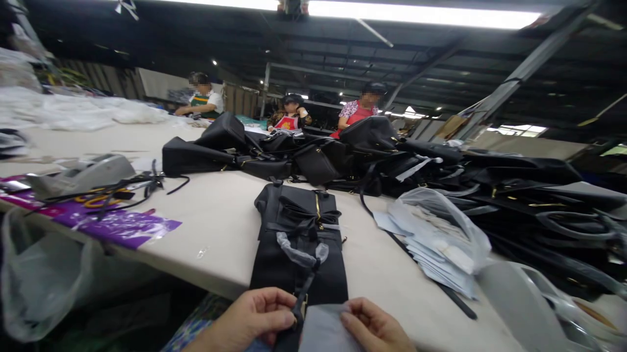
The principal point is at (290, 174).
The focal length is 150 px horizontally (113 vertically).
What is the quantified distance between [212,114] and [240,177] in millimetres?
1778

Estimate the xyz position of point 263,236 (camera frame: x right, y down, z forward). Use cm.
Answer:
(-6.5, 19.4, 36.5)

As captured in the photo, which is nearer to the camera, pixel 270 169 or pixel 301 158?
pixel 270 169

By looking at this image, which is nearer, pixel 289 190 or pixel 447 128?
pixel 289 190

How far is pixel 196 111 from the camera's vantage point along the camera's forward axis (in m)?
1.777

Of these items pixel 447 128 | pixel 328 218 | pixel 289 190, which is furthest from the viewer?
pixel 447 128

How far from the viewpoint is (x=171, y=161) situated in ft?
1.916

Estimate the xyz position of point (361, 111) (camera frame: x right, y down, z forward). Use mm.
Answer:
(709, -853, 1554)

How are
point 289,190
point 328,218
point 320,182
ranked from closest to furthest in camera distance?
point 328,218 → point 289,190 → point 320,182

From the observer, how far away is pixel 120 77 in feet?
9.132

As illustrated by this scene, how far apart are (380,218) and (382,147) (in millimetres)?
405

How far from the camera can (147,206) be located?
444mm

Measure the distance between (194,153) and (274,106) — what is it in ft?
10.336

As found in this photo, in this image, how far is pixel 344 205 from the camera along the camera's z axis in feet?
2.010

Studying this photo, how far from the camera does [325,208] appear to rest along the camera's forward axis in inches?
19.56

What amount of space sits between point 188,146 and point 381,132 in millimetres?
818

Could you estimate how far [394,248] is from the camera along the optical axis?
44.6cm

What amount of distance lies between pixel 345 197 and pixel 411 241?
27.8 cm

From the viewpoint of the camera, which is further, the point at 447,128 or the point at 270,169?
the point at 447,128

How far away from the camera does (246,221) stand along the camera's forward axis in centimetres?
45.0

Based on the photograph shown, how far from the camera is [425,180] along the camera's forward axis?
2.099 ft

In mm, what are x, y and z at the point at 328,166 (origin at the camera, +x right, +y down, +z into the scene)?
(161, -47, 662)

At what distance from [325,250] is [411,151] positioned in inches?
25.59
